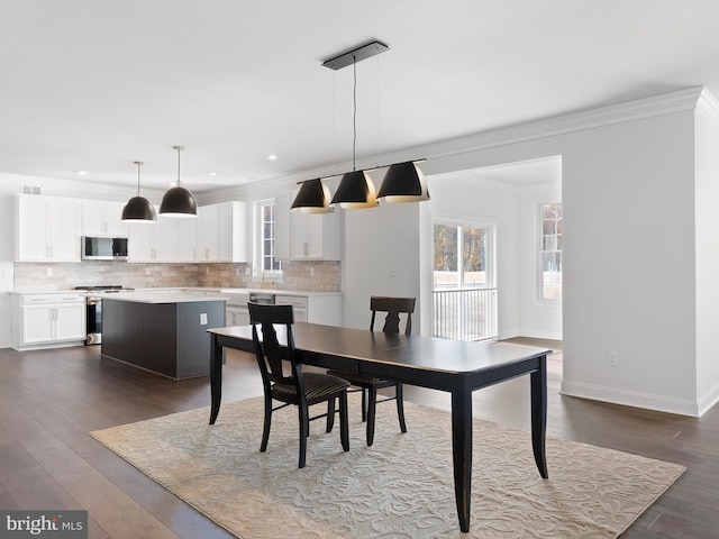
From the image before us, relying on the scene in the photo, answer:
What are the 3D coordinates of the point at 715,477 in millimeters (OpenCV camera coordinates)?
(2040, 1195, 2979)

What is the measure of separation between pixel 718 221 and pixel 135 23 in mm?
5092

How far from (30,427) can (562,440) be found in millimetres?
3891

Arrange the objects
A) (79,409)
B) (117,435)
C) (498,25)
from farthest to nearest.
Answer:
(79,409), (117,435), (498,25)

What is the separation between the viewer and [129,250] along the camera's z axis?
8.72 m

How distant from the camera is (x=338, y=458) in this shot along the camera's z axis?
10.8 ft

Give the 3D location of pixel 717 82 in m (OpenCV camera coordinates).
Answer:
(2.77, -1.45, 4.02)

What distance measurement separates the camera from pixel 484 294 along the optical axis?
26.9ft

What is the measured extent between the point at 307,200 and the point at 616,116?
9.50ft

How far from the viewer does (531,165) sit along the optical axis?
6.91 m

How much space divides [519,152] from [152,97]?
350 centimetres

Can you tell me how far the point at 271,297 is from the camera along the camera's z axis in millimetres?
7336

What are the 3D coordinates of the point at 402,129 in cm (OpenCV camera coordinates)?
(45, -145, 539)

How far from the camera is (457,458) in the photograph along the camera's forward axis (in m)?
2.46

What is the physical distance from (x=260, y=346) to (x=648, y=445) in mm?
2708

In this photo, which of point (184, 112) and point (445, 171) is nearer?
point (184, 112)

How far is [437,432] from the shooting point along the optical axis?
3.79 metres

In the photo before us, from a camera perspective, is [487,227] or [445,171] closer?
[445,171]

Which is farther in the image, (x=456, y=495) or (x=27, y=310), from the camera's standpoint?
(x=27, y=310)

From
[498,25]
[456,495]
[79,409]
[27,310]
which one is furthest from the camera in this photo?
[27,310]

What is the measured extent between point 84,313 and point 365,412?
18.5 feet

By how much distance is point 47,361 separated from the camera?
661 cm

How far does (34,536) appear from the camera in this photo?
2.40 metres
